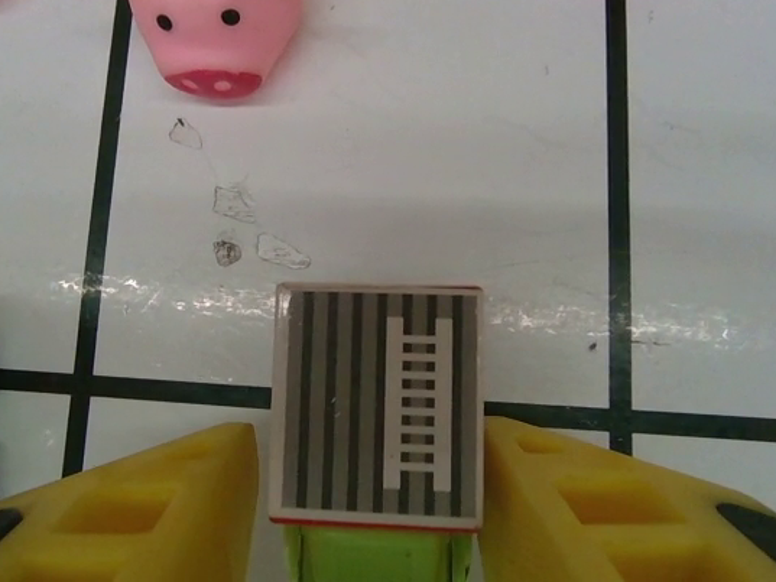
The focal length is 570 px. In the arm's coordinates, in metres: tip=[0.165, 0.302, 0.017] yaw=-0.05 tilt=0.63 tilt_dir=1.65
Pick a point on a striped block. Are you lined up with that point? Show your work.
Striped block: at (376, 397)
Where the gripper would land if lowered vertically: (362, 451)
Gap right in the image: about 0.004 m
Gap up in the image: about 0.011 m
Image right, in the arm's axes = (cos(yaw), sin(yaw)) = (cos(-0.05), sin(-0.05)) = (0.999, -0.050)
Image up, in the arm's axes = (-sin(yaw), cos(yaw)) = (0.050, 0.999)
Move = gap right * image right + gap up * image up = 0.004 * (0.999, -0.050) + 0.011 * (0.050, 0.999) = (0.005, 0.011) m
Target = tip + move = (0.165, 0.302) + (0.005, 0.011) = (0.170, 0.313) m
Length of the move = sqrt(0.005^2 + 0.011^2) = 0.012 m
Lined up (within 0.02 m)? 0.012 < 0.02, so yes
